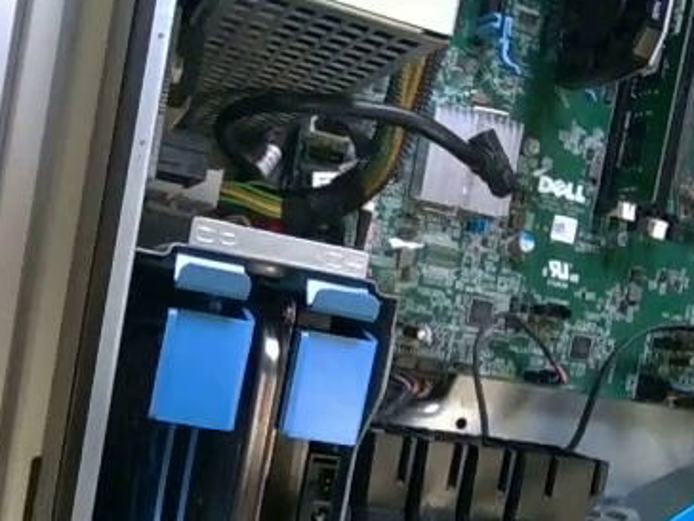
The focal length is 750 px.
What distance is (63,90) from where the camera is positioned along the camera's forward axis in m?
0.313

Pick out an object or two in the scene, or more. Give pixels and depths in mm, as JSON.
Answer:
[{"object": "blue-framed silver-grey disk", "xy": [296, 510], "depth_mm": 184}]

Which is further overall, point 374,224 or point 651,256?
point 651,256

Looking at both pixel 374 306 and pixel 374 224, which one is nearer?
pixel 374 306

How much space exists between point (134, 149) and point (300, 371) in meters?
0.064

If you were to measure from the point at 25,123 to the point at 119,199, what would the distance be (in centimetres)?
18.4

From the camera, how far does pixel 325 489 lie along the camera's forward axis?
0.188 metres

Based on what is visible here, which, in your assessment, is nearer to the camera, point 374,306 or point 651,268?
point 374,306

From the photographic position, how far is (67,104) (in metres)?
0.314

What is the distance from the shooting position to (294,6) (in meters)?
0.176

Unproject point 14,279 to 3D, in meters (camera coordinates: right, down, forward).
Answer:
(-0.140, 0.007, 0.304)

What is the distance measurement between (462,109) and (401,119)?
0.355ft

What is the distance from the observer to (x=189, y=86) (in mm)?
197

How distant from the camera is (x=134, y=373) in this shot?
6.93 inches

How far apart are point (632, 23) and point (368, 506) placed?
207 mm

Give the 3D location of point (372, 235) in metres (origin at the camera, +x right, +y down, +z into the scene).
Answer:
(0.010, -0.010, 0.336)

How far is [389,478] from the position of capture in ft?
0.843

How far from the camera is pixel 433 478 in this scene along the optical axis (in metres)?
0.263
